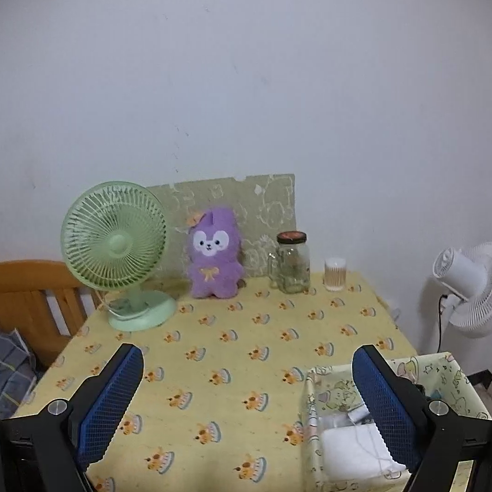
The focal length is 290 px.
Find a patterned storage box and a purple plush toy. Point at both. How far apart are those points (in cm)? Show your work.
Patterned storage box: pixel (452, 377), depth: about 26.3 cm
Purple plush toy: pixel (213, 255), depth: about 67.5 cm
Difference in the image plane: about 36.8 cm
Depth difference = 67.5 - 26.3 = 41.2 cm
Straight-line distance = sqrt(difference in the image plane^2 + depth difference^2) = sqrt(36.8^2 + 41.2^2) = 55.2 cm
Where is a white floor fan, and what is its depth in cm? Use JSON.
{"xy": [477, 289], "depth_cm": 59.5}
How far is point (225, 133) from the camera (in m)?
0.660
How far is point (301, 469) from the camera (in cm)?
27.4
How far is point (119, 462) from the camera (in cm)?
28.4
